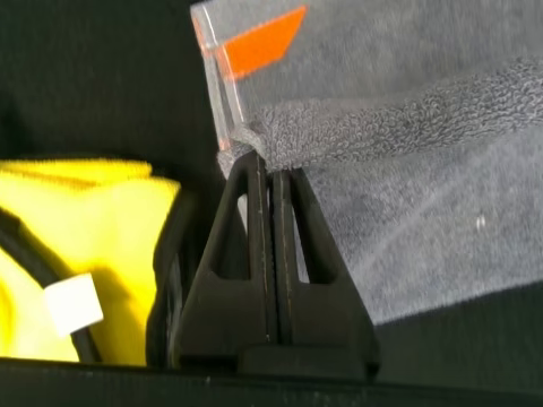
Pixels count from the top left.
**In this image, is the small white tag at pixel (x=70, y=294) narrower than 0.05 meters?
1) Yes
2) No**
1) Yes

